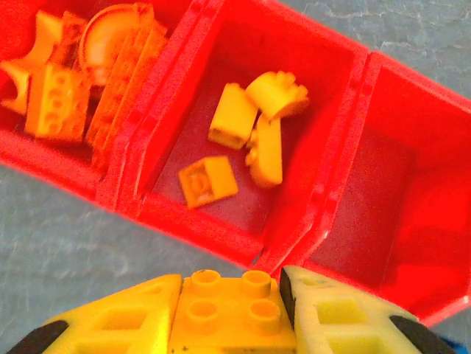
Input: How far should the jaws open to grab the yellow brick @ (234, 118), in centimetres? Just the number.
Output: 3.1
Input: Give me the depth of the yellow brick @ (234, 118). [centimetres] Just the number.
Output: 22.8
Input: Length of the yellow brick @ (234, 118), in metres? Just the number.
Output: 0.048
